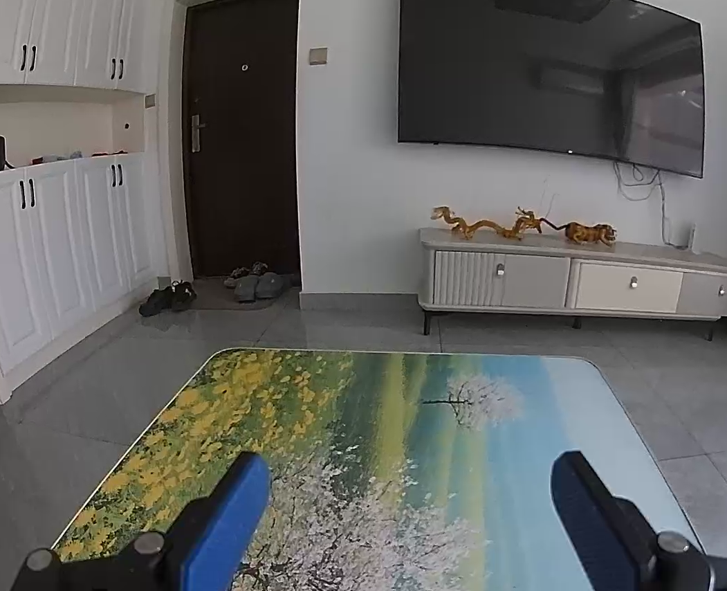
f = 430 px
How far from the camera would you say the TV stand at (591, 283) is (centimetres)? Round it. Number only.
164
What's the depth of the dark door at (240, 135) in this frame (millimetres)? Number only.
2531
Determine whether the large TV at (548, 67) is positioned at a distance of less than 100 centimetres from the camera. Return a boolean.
False
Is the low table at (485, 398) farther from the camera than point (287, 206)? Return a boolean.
False
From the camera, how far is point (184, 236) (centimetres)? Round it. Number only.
273
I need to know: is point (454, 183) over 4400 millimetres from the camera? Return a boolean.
False
